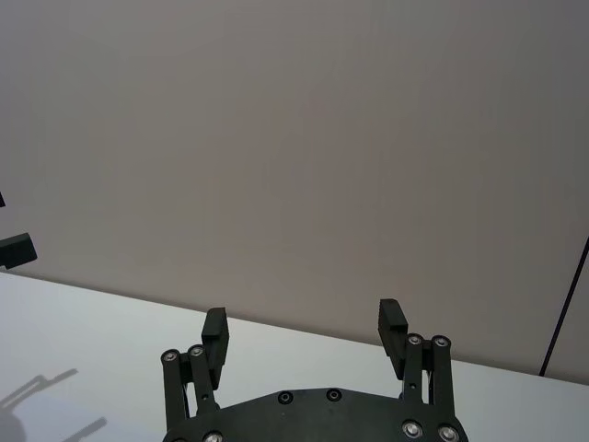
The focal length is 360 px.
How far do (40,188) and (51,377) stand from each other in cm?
26.4

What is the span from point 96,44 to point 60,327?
13.84 inches

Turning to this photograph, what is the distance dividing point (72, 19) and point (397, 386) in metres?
0.55

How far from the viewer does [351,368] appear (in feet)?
1.35

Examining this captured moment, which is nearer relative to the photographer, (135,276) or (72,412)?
(72,412)

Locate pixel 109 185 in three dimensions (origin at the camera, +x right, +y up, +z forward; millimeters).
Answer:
(-247, 47, 474)

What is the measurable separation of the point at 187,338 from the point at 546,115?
17.80 inches

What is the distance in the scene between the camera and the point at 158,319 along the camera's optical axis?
48.2 cm

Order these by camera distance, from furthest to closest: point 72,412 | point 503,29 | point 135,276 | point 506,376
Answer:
point 135,276 → point 506,376 → point 72,412 → point 503,29

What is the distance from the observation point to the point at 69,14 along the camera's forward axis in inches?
15.84

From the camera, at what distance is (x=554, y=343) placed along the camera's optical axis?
15.78 inches

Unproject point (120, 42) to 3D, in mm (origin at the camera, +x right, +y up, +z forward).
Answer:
(-197, 199, 401)

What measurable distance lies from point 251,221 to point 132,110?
193 mm

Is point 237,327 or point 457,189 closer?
point 457,189

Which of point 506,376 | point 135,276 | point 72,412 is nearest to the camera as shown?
point 72,412

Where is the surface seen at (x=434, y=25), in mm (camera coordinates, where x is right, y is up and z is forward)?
(123, 174, 318)

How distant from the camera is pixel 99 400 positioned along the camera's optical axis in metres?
0.36

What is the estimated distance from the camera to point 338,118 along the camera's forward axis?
0.37 m

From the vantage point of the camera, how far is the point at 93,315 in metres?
0.48

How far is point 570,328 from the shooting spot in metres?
0.39

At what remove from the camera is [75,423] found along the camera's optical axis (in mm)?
341

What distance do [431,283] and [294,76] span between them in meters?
0.27

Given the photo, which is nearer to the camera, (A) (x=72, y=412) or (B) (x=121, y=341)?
(A) (x=72, y=412)
